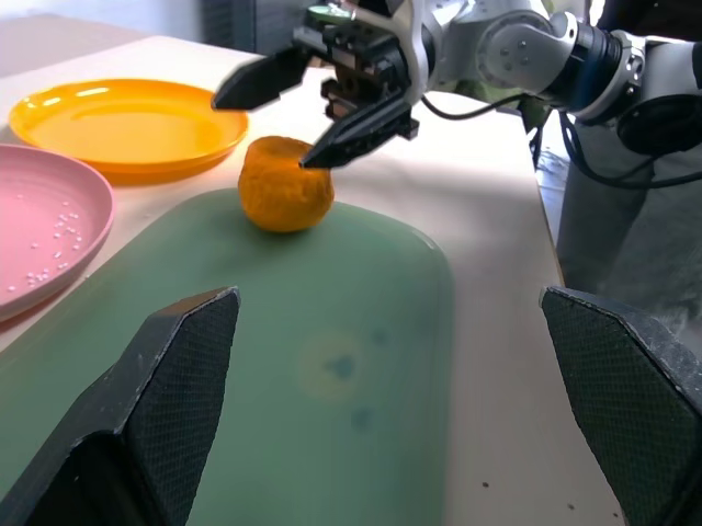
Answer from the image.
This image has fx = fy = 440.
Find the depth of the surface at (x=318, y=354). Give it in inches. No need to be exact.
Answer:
Approx. 9 in
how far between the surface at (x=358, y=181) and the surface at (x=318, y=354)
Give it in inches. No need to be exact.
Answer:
Approx. 8 in
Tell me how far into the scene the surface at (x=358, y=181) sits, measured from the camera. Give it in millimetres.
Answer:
Approx. 404 mm
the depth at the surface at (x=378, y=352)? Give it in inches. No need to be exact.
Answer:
Approx. 9 in
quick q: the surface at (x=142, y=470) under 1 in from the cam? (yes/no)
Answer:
No
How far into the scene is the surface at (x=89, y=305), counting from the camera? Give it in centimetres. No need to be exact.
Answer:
Approx. 24 cm
